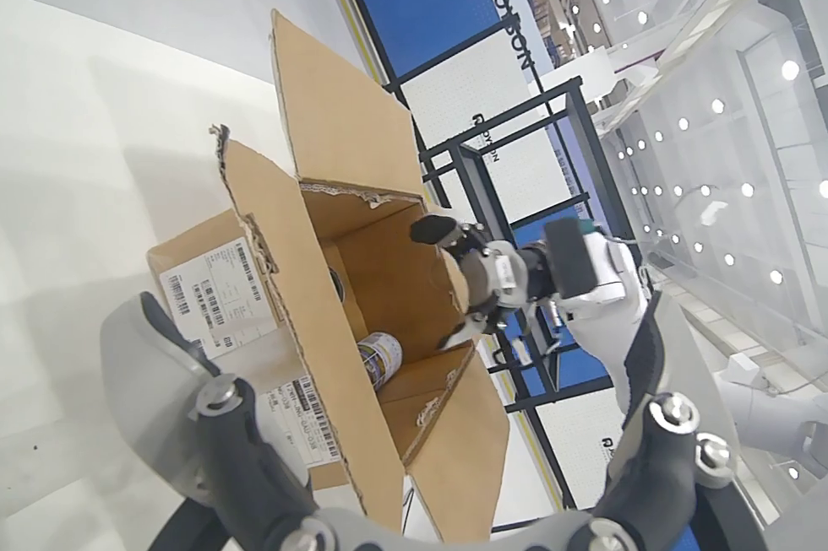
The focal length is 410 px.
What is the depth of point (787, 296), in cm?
508.0
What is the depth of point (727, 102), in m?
4.806
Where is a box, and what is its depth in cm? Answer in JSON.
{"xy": [389, 273], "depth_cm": 60.9}
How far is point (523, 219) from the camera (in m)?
3.234
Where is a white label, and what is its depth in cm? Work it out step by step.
Location: (217, 301)
Opposite edges: (199, 256), (240, 345)
Span in the image = √((240 - 199)² + (345 - 256)²) = 98 px
True span ≈ 7.8 cm
Distance from the camera = focal length · true span / span in the image = 410 · 7.8 / 98 = 32.6 cm
